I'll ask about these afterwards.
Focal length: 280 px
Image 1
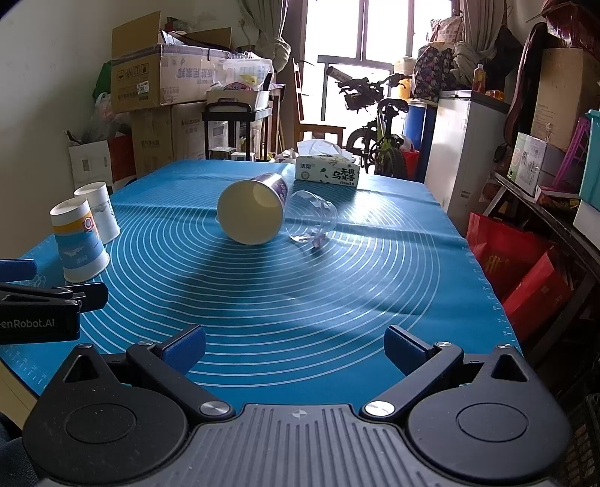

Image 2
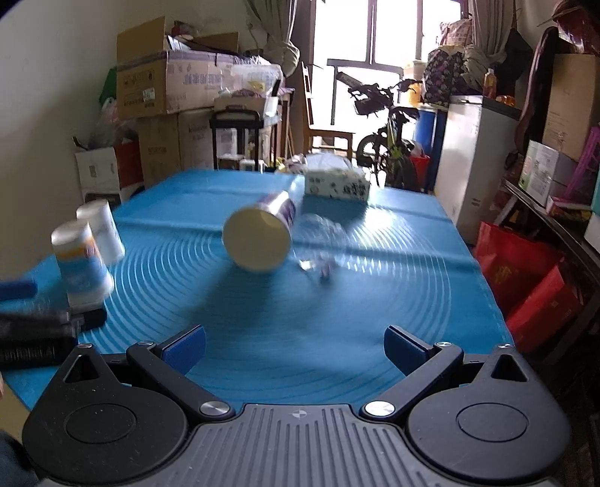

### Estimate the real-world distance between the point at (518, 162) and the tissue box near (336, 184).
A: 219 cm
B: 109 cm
B

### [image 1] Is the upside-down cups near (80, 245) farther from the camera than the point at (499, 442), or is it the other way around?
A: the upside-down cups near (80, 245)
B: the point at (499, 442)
A

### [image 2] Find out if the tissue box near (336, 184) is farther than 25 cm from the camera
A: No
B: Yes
B

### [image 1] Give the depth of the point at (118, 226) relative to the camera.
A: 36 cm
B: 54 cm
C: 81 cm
A

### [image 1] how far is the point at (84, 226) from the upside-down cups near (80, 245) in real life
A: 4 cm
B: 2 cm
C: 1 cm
B

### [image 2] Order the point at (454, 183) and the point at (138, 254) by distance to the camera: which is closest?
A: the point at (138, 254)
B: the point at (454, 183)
A

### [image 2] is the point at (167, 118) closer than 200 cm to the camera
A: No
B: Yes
B

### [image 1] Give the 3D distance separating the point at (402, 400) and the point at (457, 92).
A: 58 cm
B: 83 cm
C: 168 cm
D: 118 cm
C

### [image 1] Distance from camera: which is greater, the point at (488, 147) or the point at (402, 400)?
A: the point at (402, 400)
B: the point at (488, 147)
B

